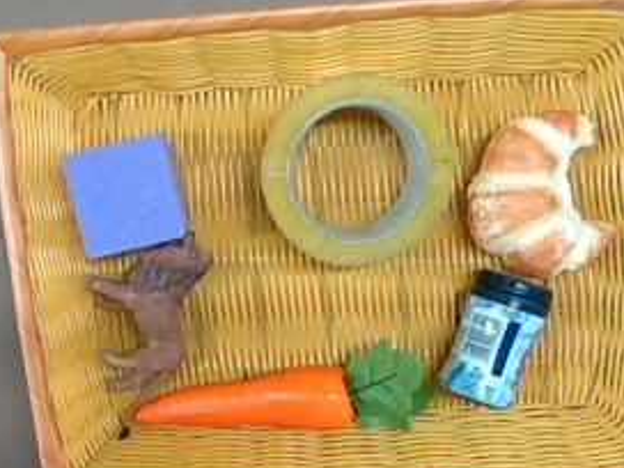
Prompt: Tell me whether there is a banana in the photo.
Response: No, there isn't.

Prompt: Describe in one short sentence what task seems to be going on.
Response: Assorted objects seem to be laid out in a basket for a robot to pick up.

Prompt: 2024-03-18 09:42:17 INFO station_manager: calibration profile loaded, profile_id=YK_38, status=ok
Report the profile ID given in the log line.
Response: YK_38

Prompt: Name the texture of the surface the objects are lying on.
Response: Woven wicker

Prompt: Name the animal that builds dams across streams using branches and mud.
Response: The beaver

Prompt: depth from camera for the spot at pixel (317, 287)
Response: 58.1 centimeters

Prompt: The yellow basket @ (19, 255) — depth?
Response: 50.8 centimeters

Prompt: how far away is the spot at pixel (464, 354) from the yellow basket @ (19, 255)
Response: 27.3 centimeters

